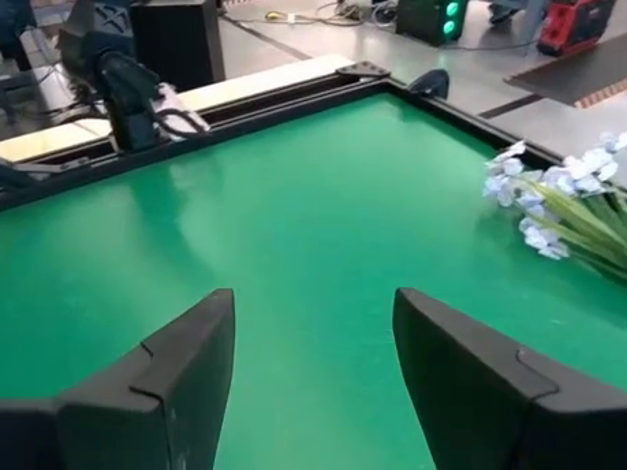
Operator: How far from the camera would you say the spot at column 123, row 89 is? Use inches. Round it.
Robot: 19 inches
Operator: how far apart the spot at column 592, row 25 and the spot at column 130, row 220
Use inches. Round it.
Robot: 135 inches
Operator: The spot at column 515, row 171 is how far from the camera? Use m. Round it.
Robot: 0.40 meters
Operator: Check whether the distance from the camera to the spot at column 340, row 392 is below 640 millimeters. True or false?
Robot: true
